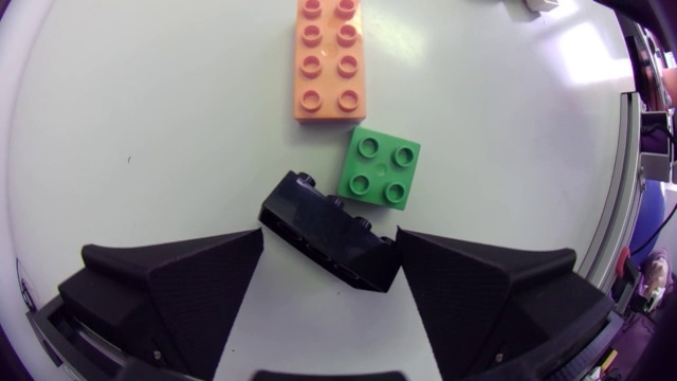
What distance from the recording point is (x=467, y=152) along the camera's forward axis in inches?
4.74

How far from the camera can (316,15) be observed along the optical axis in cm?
9.6

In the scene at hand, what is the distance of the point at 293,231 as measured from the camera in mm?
97

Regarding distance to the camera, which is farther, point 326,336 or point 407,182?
point 326,336

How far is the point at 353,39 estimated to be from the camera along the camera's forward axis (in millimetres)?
95

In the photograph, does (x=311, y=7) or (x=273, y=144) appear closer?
(x=311, y=7)

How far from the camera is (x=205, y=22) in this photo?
11.5 centimetres

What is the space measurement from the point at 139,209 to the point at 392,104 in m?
0.173

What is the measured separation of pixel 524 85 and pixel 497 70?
2.7 centimetres

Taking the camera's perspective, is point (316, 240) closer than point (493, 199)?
Yes

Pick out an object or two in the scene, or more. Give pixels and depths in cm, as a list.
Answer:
- small green brick [379, 167]: 10.3 cm
- black brick [317, 229]: 9.6 cm
- long orange brick [332, 58]: 9.9 cm

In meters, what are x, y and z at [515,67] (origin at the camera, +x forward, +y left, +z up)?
(0.115, -0.129, 0.072)

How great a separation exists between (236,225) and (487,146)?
15.3 cm

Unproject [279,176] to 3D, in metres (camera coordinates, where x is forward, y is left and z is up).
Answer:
(0.123, 0.024, -0.002)

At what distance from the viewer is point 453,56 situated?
11.6cm

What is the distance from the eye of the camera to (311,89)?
3.82 inches

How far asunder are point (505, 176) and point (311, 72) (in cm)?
12.9

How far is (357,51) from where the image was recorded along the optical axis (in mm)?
99
